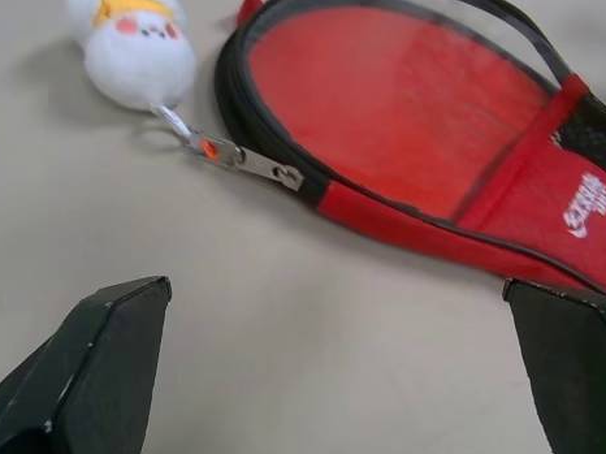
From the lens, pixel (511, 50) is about 28.8 cm away.
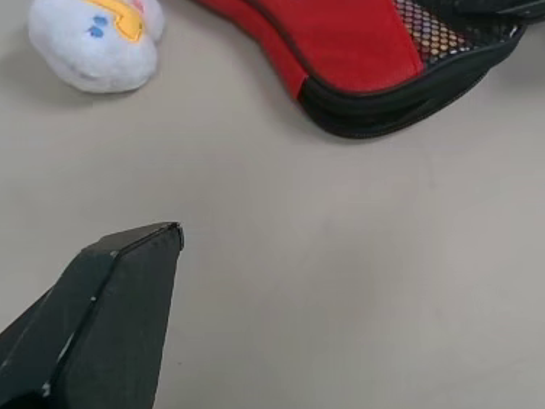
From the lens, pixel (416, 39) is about 24.8 cm away.
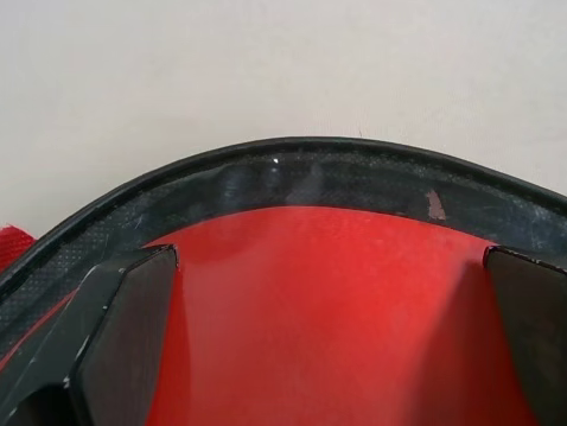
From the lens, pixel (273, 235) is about 11.1 cm away.
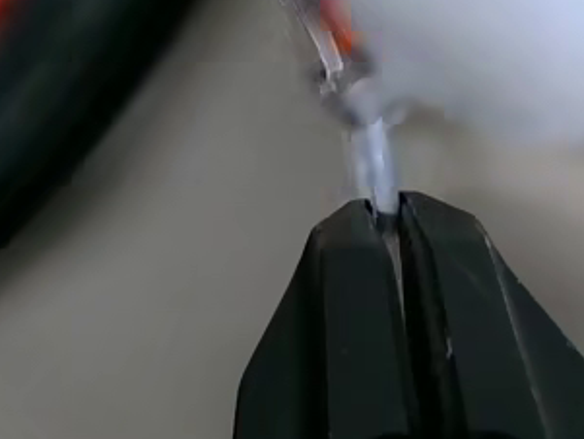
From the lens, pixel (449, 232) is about 8.1 cm away.
